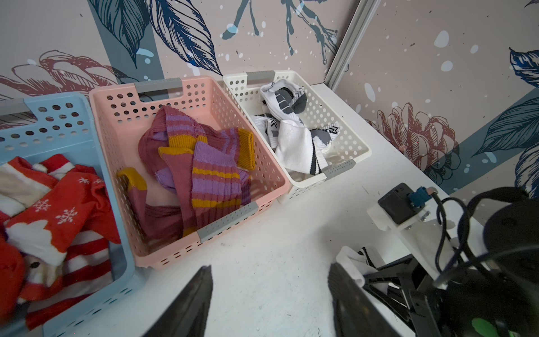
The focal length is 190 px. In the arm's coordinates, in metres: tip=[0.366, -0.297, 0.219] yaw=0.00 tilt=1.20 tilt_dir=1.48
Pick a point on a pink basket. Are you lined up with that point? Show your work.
Pink basket: pixel (124, 115)
Spot straight below the gripper: (231, 313)
Gap right in the picture ≈ -0.237 m
Gap up in the picture ≈ 0.272 m
Picture right, in the arm's axes = (cos(yaw), sin(yaw)) = (cos(0.00), sin(0.00)) = (1.000, 0.000)
Picture up, in the arm's axes = (-sin(yaw), cos(yaw)) = (0.000, 1.000)
Move = gap right × picture right + gap up × picture up = -0.237 × (1.000, 0.000) + 0.272 × (0.000, 1.000) = (-0.237, 0.272) m
New position = tip + move = (0.366, -0.297) + (-0.237, 0.272) = (0.129, -0.025) m
Length of the move = √((-0.237)² + 0.272²) = 0.361 m
Lined up (within 0.02 m)? 0.361 ≥ 0.02, so no
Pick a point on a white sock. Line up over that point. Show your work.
White sock: pixel (302, 158)
Spot straight below the gripper: (231, 313)
Gap right in the picture ≈ 0.085 m
Gap up in the picture ≈ 0.192 m
Picture right, in the arm's axes = (cos(yaw), sin(yaw)) = (cos(0.00), sin(0.00)) = (1.000, 0.000)
Picture up, in the arm's axes = (-sin(yaw), cos(yaw)) = (0.000, 1.000)
Move = gap right × picture right + gap up × picture up = 0.085 × (1.000, 0.000) + 0.192 × (0.000, 1.000) = (0.085, 0.192) m
New position = tip + move = (0.366, -0.297) + (0.085, 0.192) = (0.451, -0.105) m
Length of the move = √(0.085² + 0.192²) = 0.210 m
Lined up before the move (within 0.02 m)? 0.210 ≥ 0.02, so no
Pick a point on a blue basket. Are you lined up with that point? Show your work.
Blue basket: pixel (62, 132)
Spot straight below the gripper: (231, 313)
Gap right in the picture ≈ -0.305 m
Gap up in the picture ≈ 0.214 m
Picture right, in the arm's axes = (cos(yaw), sin(yaw)) = (cos(0.00), sin(0.00)) = (1.000, 0.000)
Picture up, in the arm's axes = (-sin(yaw), cos(yaw)) = (0.000, 1.000)
Move = gap right × picture right + gap up × picture up = -0.305 × (1.000, 0.000) + 0.214 × (0.000, 1.000) = (-0.305, 0.214) m
New position = tip + move = (0.366, -0.297) + (-0.305, 0.214) = (0.061, -0.083) m
Length of the move = √((-0.305)² + 0.214²) = 0.373 m
Lined up (within 0.02 m)? 0.373 ≥ 0.02, so no
